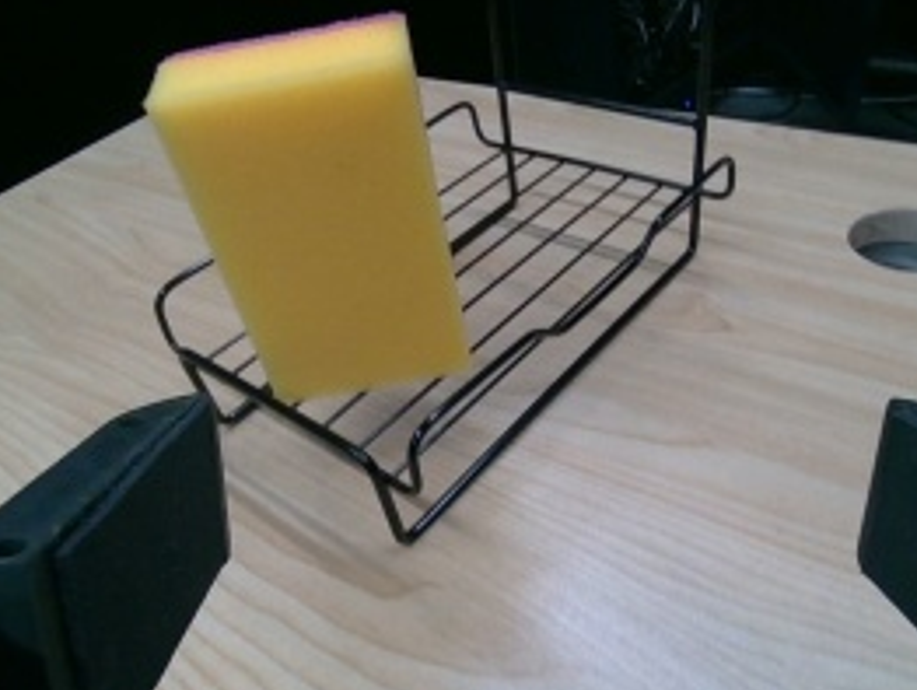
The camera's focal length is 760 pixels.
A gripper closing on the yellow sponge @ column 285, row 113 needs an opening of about 6.7cm.
